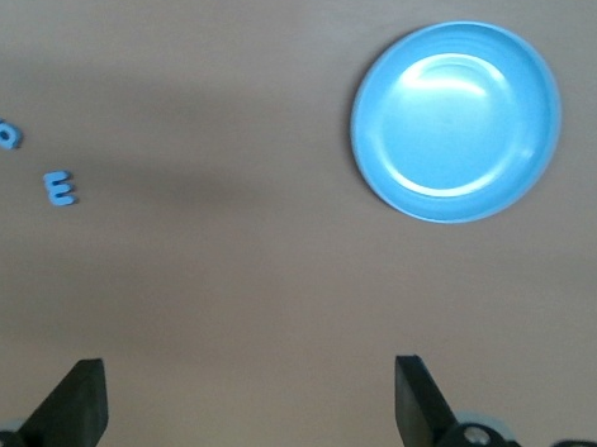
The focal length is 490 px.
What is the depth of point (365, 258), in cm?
53.7
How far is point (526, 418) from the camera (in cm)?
58.0
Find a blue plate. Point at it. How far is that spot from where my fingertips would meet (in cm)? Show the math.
Where the fingertips would meet: at (251, 364), depth ~ 16.4 cm
Blue plate: at (456, 110), depth ~ 49.0 cm
Forward = object depth - fingertip depth = 49.0 - 16.4 = 32.6 cm
Right of the fingertips ~ 18.4 cm
Down from the fingertips ~ -13.5 cm
Total distance = sqrt(forward**2 + right**2 + down**2) = sqrt(32.6**2 + 18.4**2 + (-13.5)**2) = 39.8 cm
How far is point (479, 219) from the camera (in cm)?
52.2
